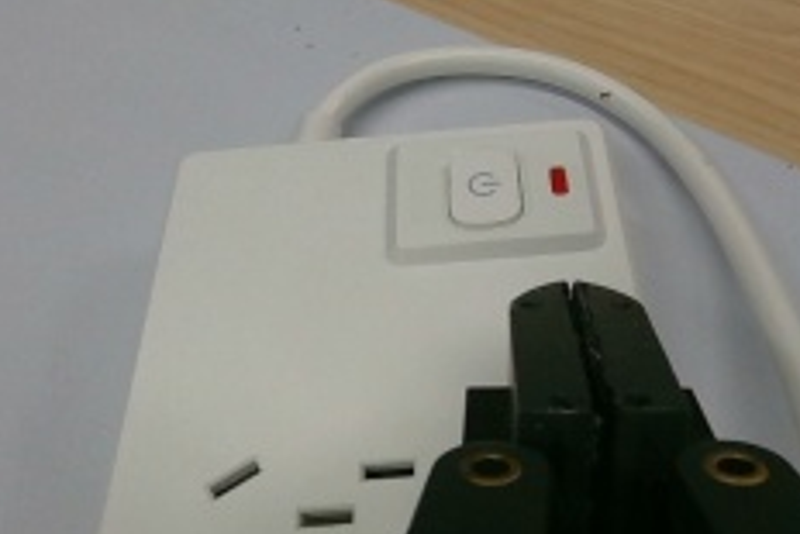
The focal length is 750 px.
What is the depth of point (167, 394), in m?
0.120
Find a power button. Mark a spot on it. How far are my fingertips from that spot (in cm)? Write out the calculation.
Where the fingertips would meet: pixel (565, 343), depth: about 11.2 cm
Power button: pixel (484, 177), depth: about 13.8 cm
Ahead = object depth - fingertip depth = 13.8 - 11.2 = 2.6 cm
Right of the fingertips: about -1.3 cm
Down from the fingertips: about -2.9 cm
Total distance = sqrt(ahead^2 + right^2 + down^2) = sqrt(2.6^2 + (-1.3)^2 + (-2.9)^2) = 4.1 cm
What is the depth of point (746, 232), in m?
0.148
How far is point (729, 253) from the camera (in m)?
0.148
